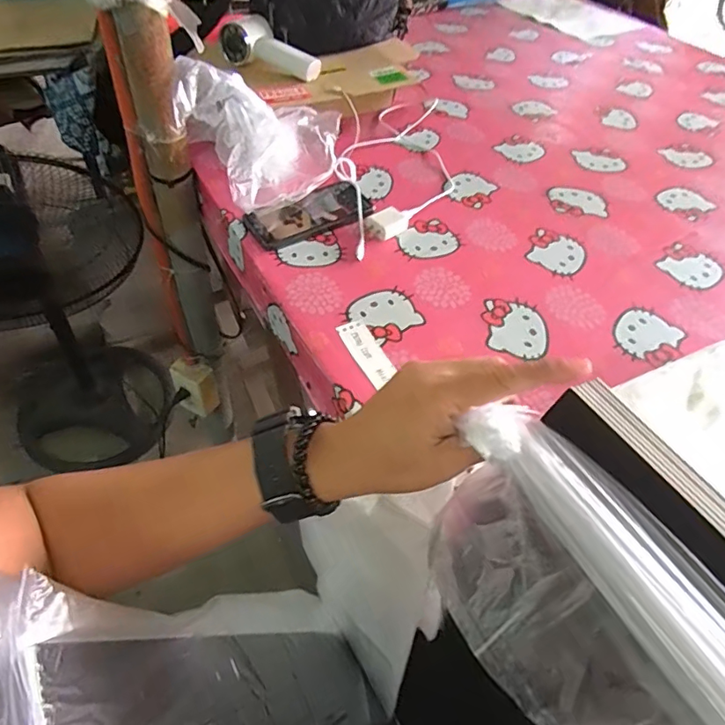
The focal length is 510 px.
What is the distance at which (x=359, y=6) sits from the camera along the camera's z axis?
788 mm

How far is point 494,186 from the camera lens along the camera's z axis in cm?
75.1

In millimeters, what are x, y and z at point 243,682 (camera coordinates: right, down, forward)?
(-70, 187, 304)

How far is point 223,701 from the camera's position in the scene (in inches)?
10.96

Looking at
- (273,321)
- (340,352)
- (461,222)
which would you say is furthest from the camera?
(461,222)

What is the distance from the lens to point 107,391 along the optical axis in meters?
1.376

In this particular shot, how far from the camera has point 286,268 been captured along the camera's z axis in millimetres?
608

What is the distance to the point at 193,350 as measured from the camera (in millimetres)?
960

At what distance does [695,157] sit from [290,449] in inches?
34.34

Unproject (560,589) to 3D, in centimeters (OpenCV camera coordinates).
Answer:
(9.6, 11.0, 26.0)

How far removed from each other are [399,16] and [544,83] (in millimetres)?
324

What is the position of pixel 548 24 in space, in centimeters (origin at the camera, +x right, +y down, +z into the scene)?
(43.4, -79.2, 119.2)

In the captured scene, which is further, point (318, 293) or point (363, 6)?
point (363, 6)

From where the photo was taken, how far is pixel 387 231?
0.649m

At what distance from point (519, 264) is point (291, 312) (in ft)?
0.955

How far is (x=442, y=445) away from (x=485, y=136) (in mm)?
732

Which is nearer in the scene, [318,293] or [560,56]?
[318,293]

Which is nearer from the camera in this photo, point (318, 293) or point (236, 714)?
point (236, 714)

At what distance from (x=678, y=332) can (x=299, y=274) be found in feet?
1.413

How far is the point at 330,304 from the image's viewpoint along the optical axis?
22.70 inches

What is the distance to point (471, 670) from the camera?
0.625 meters

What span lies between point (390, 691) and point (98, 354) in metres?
1.359

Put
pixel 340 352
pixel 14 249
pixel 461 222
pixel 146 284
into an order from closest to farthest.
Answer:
1. pixel 340 352
2. pixel 461 222
3. pixel 14 249
4. pixel 146 284
